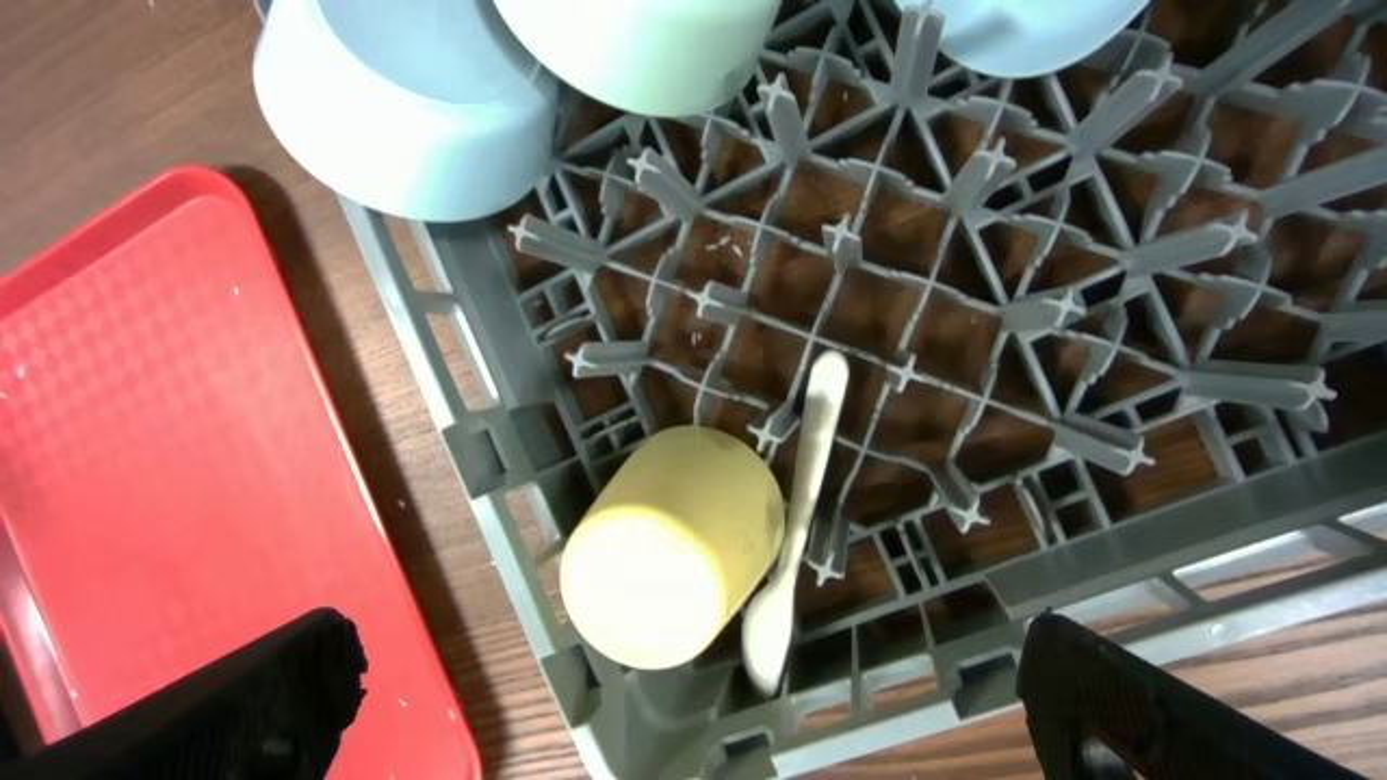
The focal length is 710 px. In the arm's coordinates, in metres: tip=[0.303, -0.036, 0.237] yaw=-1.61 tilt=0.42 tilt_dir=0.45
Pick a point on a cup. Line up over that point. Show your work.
Cup: at (672, 549)
Where the gripper would land: (793, 438)
Error right in the image ≈ -0.030 m
Error up in the image ≈ -0.022 m
Image right, in the arm's axes = (cos(yaw), sin(yaw)) = (cos(-1.61), sin(-1.61)) = (-0.039, -0.999)
Image up, in the arm's axes = (-sin(yaw), cos(yaw)) = (0.999, -0.039)
Move = error right * image right + error up * image up = -0.030 * (-0.039, -0.999) + (-0.022) * (0.999, -0.039) = (-0.021, 0.031) m
Goal = tip + move = (0.303, -0.036) + (-0.021, 0.031) = (0.282, -0.005) m
Distance to move = sqrt((-0.021)^2 + 0.031^2) = 0.037 m
Lined up before the move (within 0.02 m)? 0.037 >= 0.02, so no
